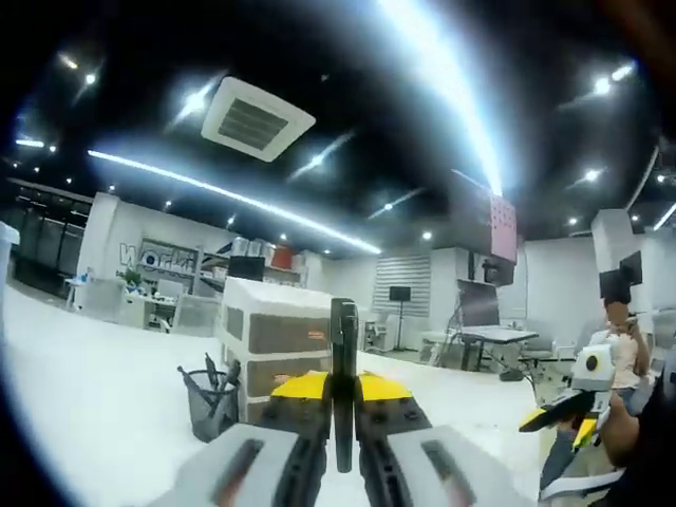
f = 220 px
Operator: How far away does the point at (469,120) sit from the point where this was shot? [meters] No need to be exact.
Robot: 1.42 meters
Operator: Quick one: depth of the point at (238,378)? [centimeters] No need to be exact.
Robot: 28 centimeters
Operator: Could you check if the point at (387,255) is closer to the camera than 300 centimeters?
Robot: no
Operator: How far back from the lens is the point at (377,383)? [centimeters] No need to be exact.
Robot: 9 centimeters
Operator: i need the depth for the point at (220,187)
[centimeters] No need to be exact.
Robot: 304 centimeters
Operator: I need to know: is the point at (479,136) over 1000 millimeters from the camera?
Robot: yes
